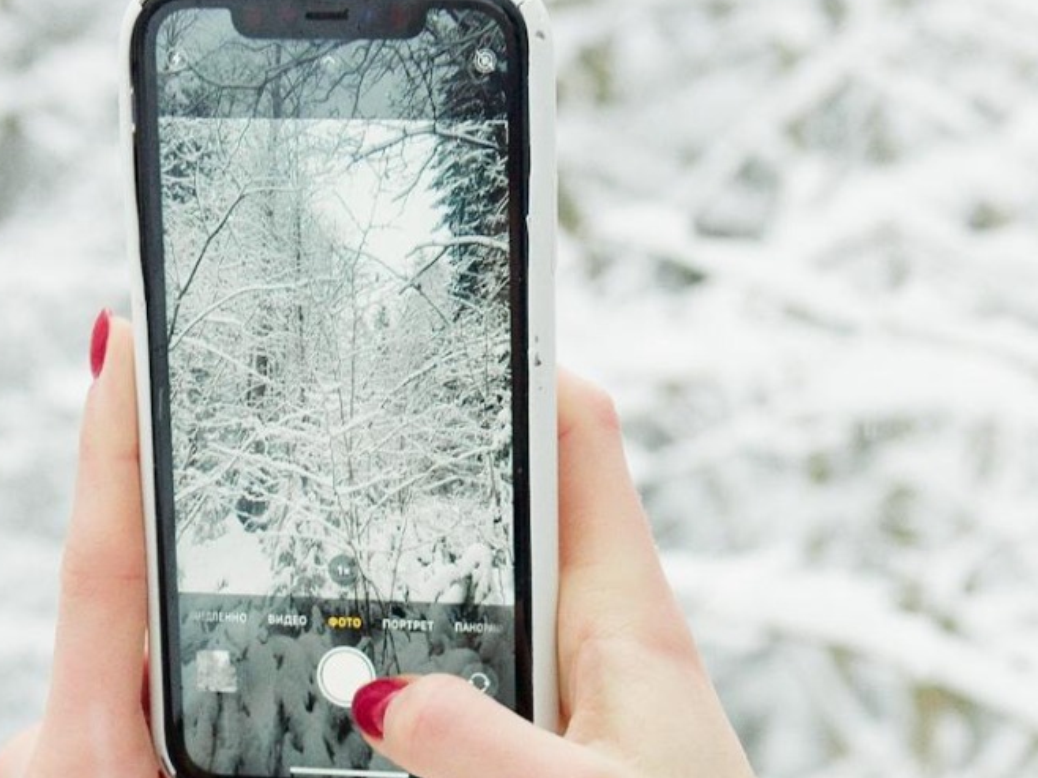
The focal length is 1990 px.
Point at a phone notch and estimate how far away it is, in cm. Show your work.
Location: (328, 16)
Opposite edges: (231, 16), (425, 16)
Apparent span = 425 - 231 = 194 px
Physical span: about 3.5 cm
Distance from the camera = focal length * physical span / apparent span = 1990 * 3.5 / 194 = 35.9 cm
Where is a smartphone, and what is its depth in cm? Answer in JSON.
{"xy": [339, 359], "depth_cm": 36.3}
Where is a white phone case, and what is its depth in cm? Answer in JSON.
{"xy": [533, 280], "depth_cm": 35.2}
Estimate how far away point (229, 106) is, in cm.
36.4
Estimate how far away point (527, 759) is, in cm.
31.3
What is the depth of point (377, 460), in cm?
36.6
